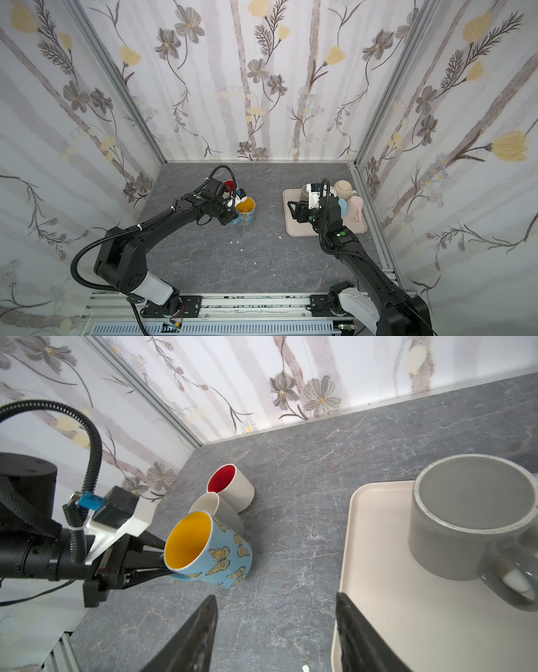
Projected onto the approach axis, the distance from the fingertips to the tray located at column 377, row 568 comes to 13 cm.
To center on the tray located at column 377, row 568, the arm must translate right.
